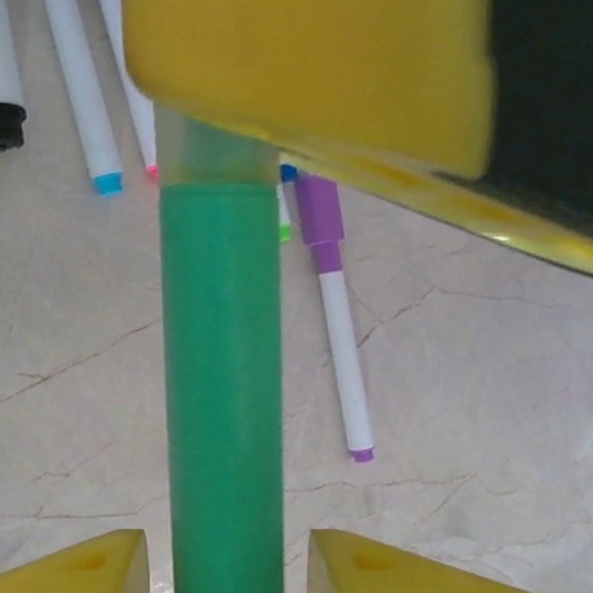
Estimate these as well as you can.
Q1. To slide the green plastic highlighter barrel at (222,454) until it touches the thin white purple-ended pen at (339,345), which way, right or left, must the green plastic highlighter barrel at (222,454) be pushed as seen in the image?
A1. right

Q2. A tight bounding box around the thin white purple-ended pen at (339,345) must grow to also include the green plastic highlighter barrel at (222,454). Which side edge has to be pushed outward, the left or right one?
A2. left

